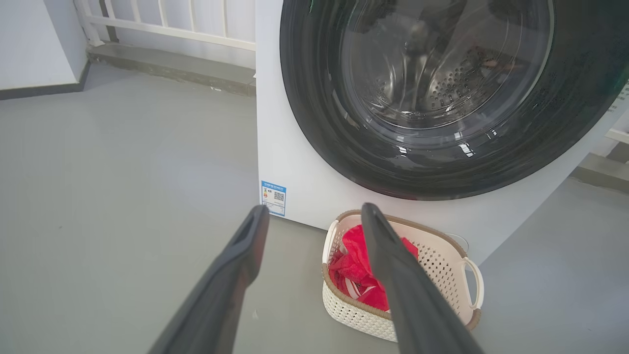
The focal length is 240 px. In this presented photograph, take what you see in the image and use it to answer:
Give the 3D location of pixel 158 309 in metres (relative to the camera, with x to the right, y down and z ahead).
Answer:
(-0.314, 0.241, 0.462)

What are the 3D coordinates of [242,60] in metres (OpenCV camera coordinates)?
(-0.368, -0.642, 1.184)

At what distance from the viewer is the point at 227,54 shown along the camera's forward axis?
1182 millimetres

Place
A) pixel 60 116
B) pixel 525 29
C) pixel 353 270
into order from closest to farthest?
pixel 525 29, pixel 353 270, pixel 60 116

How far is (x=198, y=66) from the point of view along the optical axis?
46.07 inches

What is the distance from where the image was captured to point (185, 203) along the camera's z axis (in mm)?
652

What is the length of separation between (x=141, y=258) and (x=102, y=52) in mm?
1236

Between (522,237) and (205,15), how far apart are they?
1.558 metres

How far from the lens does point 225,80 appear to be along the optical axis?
3.692 ft

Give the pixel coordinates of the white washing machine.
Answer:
(295, 147)

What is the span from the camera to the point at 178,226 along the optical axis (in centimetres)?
59.9

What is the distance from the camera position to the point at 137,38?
4.014ft

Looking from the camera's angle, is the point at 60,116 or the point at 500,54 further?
the point at 60,116

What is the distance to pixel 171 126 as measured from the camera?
88.7cm

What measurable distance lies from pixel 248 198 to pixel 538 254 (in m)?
0.958

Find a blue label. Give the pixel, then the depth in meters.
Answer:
[273, 198], 0.624 meters

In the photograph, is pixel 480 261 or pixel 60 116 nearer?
pixel 480 261

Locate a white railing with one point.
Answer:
[172,31]

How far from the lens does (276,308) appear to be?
0.505 m

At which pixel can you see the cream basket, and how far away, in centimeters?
[437, 265], 59.4 centimeters

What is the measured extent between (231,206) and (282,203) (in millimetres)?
155
